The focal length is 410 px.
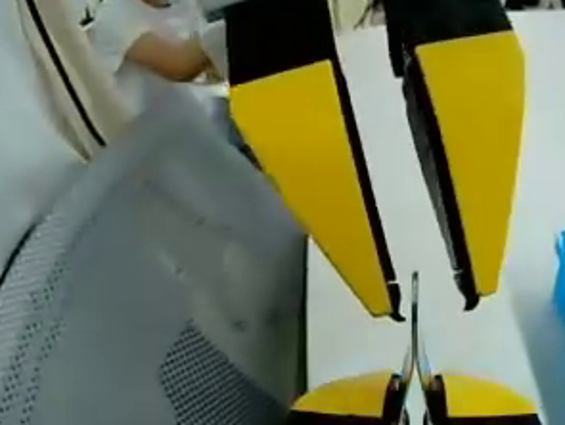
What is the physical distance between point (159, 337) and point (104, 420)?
0.213 ft

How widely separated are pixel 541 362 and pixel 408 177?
20.7cm

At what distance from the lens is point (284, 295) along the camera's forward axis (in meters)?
0.305

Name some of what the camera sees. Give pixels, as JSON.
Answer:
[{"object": "tweezers", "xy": [416, 351]}]

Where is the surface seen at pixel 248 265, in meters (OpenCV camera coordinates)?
(-0.026, 0.038, 0.293)

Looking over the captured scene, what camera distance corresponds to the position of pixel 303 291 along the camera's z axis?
0.320m

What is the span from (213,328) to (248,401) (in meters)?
0.051

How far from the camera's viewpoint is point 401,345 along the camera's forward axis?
0.242 meters

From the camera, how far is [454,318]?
9.51 inches

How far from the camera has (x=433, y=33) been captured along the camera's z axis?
0.068 meters

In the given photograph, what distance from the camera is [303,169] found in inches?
2.80

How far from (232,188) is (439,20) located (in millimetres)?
249

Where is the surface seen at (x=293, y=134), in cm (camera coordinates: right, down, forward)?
(0.2, -1.4, 7.2)

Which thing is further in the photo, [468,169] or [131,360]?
[131,360]

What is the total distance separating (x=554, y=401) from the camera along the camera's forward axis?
0.177 meters

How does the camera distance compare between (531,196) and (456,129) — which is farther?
(531,196)

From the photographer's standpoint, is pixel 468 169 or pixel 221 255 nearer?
pixel 468 169

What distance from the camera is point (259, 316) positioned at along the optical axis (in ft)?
0.921
